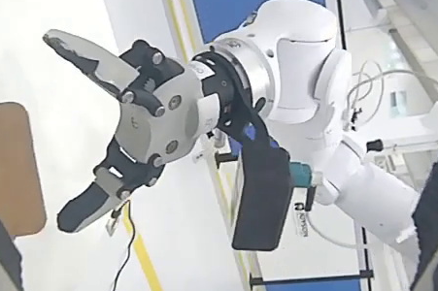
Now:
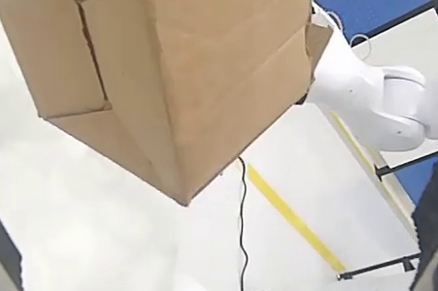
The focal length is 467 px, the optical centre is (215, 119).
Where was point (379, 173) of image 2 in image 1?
[252, 282]
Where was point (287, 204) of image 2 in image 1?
[161, 284]
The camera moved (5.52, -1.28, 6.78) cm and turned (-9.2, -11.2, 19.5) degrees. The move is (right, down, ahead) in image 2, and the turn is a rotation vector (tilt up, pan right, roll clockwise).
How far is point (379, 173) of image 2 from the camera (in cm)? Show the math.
In image 1: (252, 282)
Lens distortion: small
Corrected for the turn = (252, 282) rotated by (9.2, 11.2, -19.5) degrees = (383, 171)
Disparity in x = 383 − 379 = 4 px, too small to triangulate
Depth ≈ 444.6 cm
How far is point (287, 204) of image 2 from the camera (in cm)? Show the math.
In image 1: (161, 284)
Lens distortion: small
Corrected for the turn = (161, 284) rotated by (9.2, 11.2, -19.5) degrees = (295, 198)
Disparity in x = 295 − 287 = 8 px, too small to triangulate
Depth ≈ 249.5 cm
